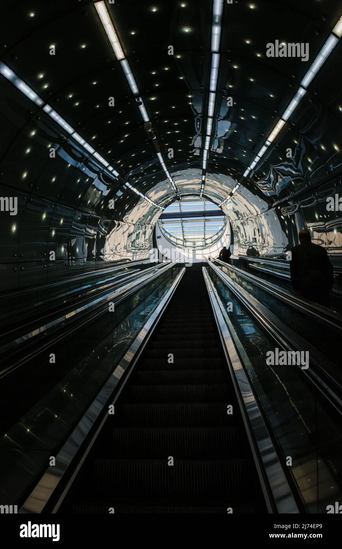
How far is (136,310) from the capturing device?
8.55m

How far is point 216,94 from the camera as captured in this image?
11.0 meters

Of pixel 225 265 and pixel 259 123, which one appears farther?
pixel 225 265

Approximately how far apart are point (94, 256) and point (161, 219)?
3120 cm

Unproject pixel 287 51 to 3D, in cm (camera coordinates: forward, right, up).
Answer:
(784, 203, 388)

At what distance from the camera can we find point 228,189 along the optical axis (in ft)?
81.8

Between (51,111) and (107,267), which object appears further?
(107,267)

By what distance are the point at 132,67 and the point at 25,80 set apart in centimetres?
239

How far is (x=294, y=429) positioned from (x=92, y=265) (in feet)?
50.3

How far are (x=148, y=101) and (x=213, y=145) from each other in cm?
570

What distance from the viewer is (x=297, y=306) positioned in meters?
4.52

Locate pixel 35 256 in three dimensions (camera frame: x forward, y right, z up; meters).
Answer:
(11.88, -3.57, 0.48)

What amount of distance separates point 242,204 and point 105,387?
70.5 ft

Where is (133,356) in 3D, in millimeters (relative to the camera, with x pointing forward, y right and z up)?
(6699, -564, -1213)

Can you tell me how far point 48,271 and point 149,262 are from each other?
15964mm

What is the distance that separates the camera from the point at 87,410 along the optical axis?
436cm

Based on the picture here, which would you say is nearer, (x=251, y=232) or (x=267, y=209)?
(x=267, y=209)

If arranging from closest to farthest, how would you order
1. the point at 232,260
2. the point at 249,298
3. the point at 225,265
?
the point at 249,298, the point at 225,265, the point at 232,260

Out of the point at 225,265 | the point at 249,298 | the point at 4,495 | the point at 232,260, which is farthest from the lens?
the point at 232,260

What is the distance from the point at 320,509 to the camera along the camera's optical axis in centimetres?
245

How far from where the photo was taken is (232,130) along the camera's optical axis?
13758mm

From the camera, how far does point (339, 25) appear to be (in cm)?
659

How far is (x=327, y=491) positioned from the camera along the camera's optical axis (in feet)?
7.80
